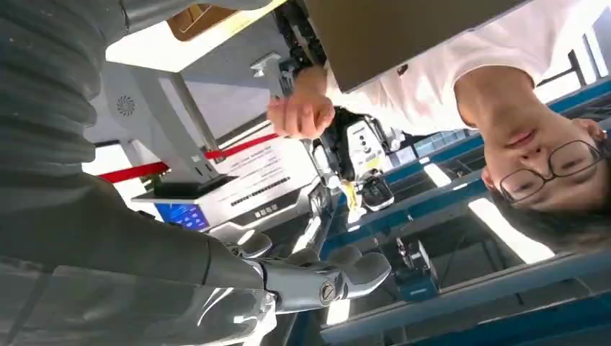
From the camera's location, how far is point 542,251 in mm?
2303

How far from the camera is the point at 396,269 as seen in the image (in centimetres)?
235.5
